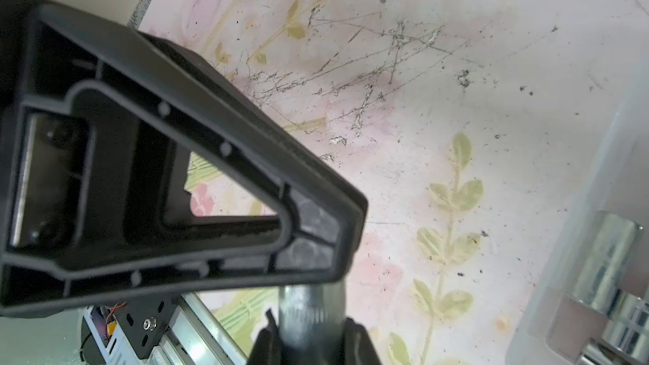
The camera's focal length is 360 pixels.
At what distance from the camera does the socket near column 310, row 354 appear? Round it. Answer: 0.08 m
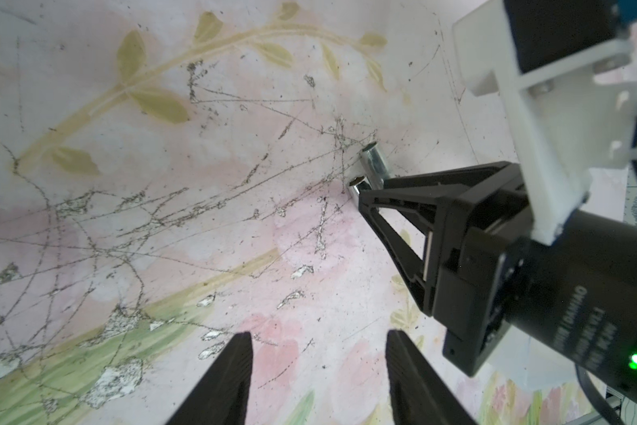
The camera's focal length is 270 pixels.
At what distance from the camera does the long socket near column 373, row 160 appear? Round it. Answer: 0.21 m
